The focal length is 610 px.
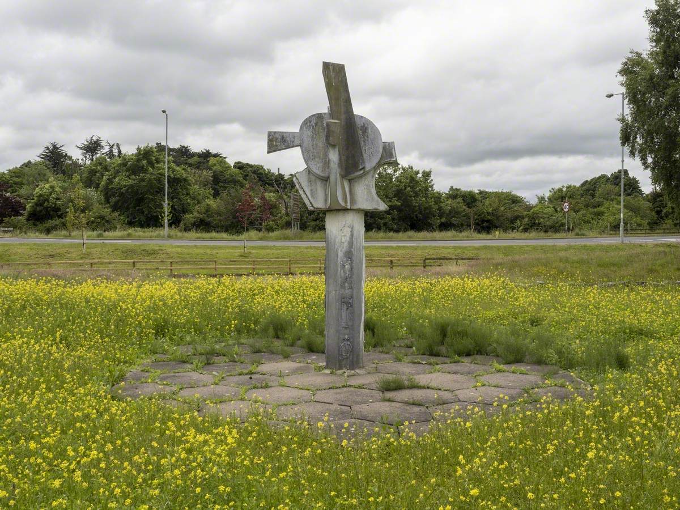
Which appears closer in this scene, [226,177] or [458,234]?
[458,234]

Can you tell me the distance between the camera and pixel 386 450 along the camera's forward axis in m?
4.70

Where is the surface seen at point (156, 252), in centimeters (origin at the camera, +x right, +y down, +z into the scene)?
(-804, -11, 2691)

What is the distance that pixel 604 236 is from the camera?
128ft

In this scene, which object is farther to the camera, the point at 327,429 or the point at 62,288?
the point at 62,288

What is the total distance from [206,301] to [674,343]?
8.36 metres

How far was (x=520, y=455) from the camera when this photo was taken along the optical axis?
4480mm

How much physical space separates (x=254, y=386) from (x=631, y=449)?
3.97 meters

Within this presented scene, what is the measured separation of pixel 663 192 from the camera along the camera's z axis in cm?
2442

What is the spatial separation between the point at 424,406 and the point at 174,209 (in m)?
45.3

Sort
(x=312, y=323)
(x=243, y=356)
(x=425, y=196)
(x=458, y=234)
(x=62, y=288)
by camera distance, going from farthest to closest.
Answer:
1. (x=425, y=196)
2. (x=458, y=234)
3. (x=62, y=288)
4. (x=312, y=323)
5. (x=243, y=356)

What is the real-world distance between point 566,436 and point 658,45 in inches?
862

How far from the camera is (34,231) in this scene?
4144 cm

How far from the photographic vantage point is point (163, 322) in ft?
35.1

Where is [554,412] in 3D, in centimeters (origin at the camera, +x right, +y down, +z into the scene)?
(188, 138, 537)

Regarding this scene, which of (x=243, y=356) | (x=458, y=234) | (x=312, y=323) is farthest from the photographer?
(x=458, y=234)

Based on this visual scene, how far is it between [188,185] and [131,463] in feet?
157

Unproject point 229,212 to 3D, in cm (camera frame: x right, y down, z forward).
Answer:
(-836, -320, 4656)

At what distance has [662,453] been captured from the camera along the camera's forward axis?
4.35m

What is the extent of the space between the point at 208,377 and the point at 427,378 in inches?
105

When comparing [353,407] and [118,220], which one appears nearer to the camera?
[353,407]

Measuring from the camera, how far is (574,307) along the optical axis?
483 inches

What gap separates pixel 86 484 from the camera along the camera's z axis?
13.0ft
